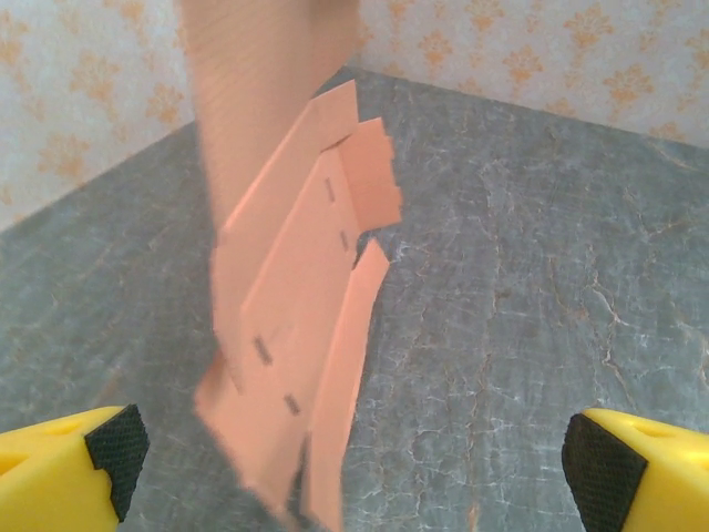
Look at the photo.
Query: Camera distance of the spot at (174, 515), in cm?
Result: 26.2 centimetres.
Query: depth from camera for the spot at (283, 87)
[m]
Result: 0.210 metres.
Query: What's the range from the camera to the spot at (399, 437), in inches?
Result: 11.5 inches.
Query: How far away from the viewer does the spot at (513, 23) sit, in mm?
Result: 603 millimetres.
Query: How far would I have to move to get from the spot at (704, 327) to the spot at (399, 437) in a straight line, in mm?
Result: 266 millimetres.
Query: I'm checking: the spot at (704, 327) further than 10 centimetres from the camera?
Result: Yes.
